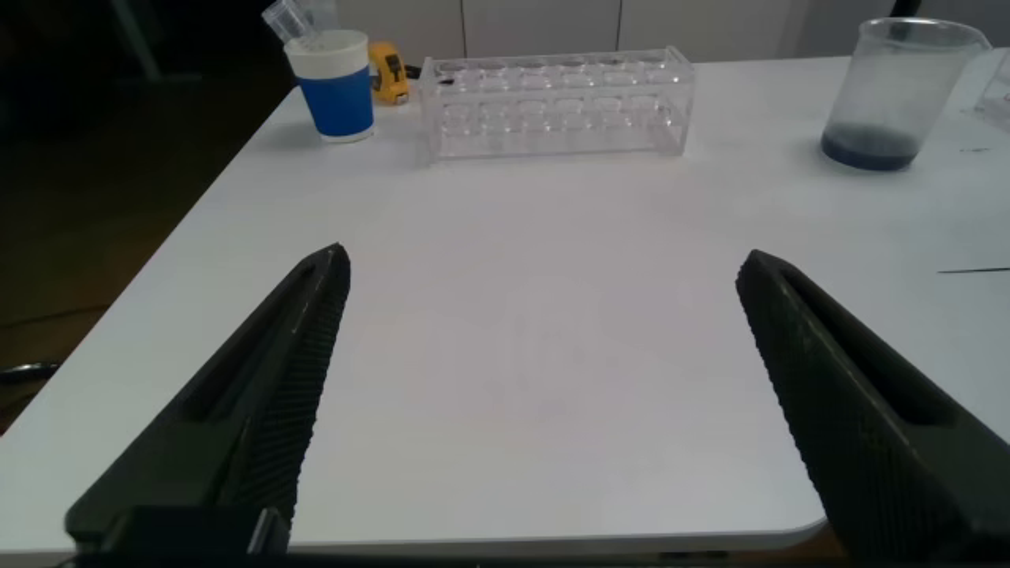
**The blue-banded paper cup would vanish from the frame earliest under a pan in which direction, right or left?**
right

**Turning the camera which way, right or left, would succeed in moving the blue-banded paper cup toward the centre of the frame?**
left

